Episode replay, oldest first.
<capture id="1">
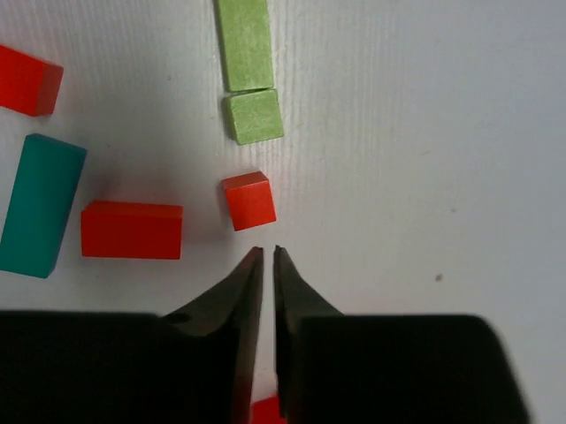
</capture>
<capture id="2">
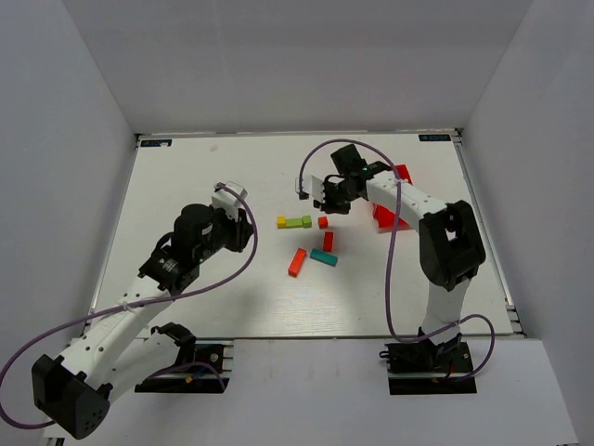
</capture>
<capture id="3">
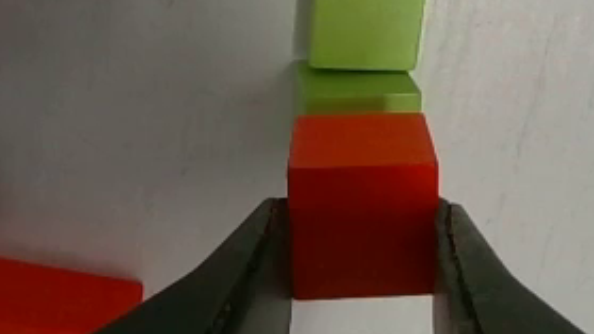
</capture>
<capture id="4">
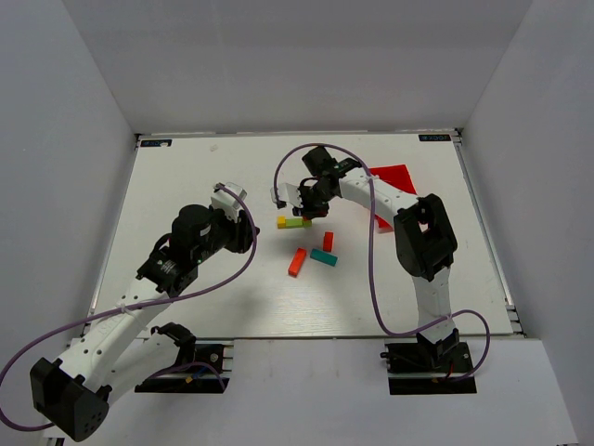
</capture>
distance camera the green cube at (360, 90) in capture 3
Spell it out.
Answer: seven inches
